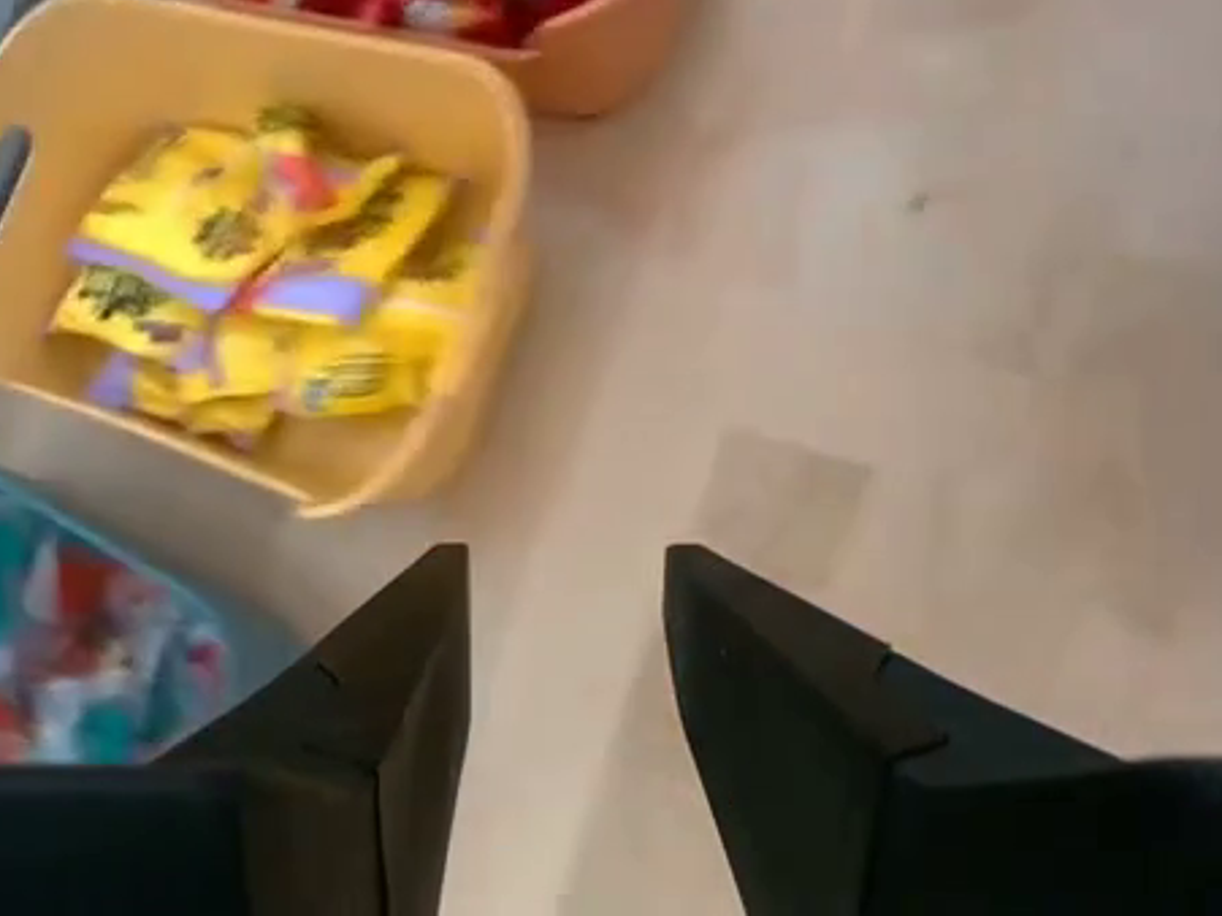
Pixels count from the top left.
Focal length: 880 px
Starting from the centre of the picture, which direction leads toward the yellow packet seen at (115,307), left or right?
left

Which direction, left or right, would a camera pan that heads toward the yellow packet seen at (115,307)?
left

